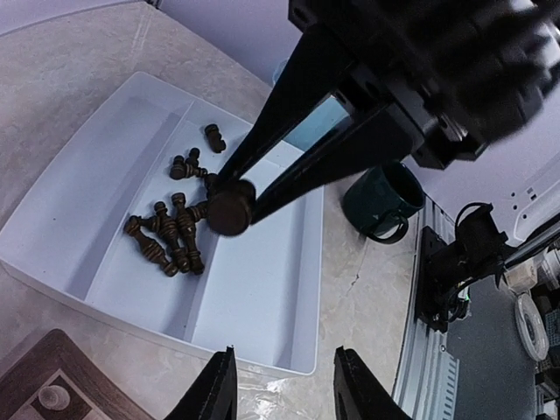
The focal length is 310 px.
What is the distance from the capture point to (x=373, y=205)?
0.387m

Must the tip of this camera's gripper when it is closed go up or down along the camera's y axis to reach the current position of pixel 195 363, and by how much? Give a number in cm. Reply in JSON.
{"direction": "down", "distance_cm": 7.1}

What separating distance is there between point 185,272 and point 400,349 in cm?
27.2

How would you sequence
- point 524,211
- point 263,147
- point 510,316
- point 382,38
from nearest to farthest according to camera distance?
1. point 382,38
2. point 263,147
3. point 524,211
4. point 510,316

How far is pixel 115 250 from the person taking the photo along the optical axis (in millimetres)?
232

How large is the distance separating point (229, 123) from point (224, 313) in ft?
0.735

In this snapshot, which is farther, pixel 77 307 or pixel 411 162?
pixel 411 162

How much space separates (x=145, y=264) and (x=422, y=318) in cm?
35.8

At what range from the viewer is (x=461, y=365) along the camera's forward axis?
0.374 metres

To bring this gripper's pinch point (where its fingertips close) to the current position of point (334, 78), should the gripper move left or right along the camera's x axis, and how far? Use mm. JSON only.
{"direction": "right", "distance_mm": 18}

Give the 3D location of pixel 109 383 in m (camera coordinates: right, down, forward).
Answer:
(-0.111, 0.113, 0.158)

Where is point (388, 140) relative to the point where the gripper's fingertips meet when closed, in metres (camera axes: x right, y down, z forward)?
(0.039, -0.077, 0.014)

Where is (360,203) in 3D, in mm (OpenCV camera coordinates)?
(105, -9, 403)

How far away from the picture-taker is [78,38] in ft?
1.131

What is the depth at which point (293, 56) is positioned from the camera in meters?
0.104

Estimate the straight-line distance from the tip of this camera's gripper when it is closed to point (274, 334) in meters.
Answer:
0.184

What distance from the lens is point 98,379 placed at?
155mm

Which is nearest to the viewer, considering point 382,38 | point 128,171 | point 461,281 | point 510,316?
point 382,38

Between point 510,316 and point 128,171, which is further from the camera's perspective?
point 510,316

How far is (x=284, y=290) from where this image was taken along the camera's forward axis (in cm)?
30.1

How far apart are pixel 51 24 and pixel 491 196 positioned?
34.75 inches

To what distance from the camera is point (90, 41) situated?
1.159 feet

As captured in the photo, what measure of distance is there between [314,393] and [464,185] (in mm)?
524

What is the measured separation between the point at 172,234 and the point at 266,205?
15.4 cm

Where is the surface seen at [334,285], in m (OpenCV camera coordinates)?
(0.061, 0.086, 0.341)

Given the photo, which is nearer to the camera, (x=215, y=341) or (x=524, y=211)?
(x=215, y=341)

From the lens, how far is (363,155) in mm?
114
